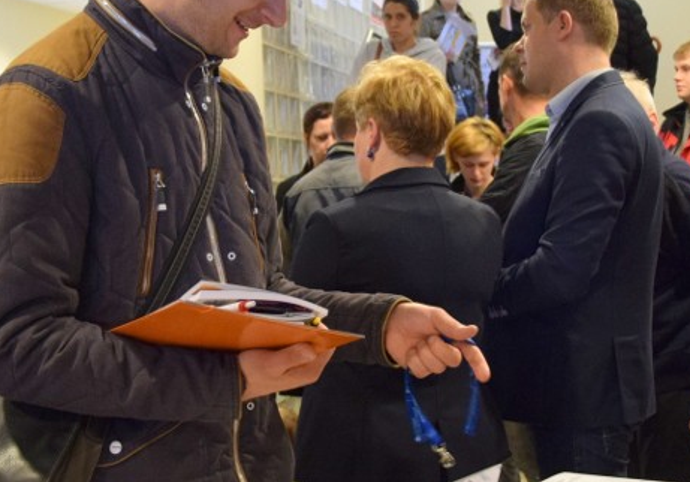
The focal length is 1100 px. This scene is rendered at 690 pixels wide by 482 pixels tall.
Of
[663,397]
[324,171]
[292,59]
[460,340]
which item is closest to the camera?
[460,340]

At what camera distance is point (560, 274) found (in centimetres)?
258

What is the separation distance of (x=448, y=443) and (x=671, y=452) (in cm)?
98

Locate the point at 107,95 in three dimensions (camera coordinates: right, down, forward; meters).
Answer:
(-0.31, -0.19, 1.49)

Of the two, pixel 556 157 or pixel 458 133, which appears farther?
pixel 458 133

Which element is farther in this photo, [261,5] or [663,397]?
[663,397]

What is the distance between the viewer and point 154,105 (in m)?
1.52

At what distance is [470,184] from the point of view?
394 cm

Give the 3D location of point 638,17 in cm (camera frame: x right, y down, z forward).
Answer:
(123, -94, 452)

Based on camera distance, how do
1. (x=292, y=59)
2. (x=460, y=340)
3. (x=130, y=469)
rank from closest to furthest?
1. (x=130, y=469)
2. (x=460, y=340)
3. (x=292, y=59)

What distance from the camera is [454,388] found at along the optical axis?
2.48 m

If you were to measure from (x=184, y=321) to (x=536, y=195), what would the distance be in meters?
1.59

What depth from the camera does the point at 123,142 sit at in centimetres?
148

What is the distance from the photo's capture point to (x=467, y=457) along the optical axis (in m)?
2.46

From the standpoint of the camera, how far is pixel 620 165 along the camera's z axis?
102 inches

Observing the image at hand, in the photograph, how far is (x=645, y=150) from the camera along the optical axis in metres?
2.67

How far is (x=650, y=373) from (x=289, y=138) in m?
4.09

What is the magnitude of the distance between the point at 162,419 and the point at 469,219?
130 centimetres

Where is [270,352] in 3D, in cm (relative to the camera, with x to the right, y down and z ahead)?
(-10, 15, 146)

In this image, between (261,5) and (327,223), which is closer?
(261,5)

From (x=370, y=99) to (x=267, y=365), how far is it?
4.08ft

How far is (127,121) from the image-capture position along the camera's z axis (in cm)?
149

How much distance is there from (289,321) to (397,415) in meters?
1.12
